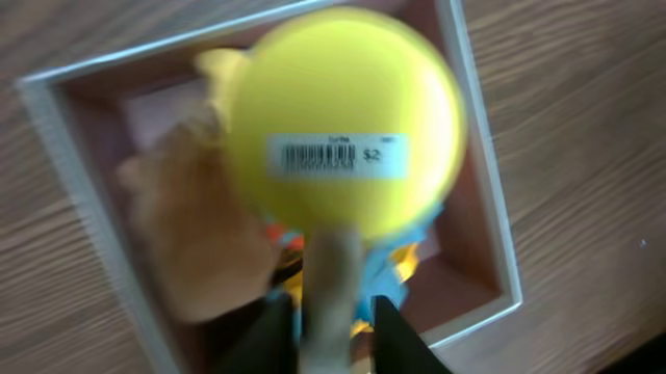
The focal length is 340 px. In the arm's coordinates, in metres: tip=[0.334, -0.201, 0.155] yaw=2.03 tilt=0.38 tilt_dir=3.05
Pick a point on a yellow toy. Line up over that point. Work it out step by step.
Yellow toy: at (343, 125)
Where the gripper would land: (331, 307)
Offset right in the picture ≈ -0.001 m
Offset up in the picture ≈ 0.050 m
Picture right, in the arm's axes = (cos(yaw), sin(yaw)) = (cos(2.03), sin(2.03)) = (-0.443, 0.896)
Picture up, in the arm's axes = (-sin(yaw), cos(yaw)) = (-0.896, -0.443)
Move = offset right × picture right + offset up × picture up = -0.001 × (-0.443, 0.896) + 0.050 × (-0.896, -0.443) = (-0.044, -0.023) m
Goal = tip + move = (0.334, -0.201) + (-0.044, -0.023) = (0.290, -0.224) m
Distance to move = √((-0.044)² + (-0.023)²) = 0.050 m
Lined up before moving (within 0.02 m)? 0.050 ≥ 0.02, so no
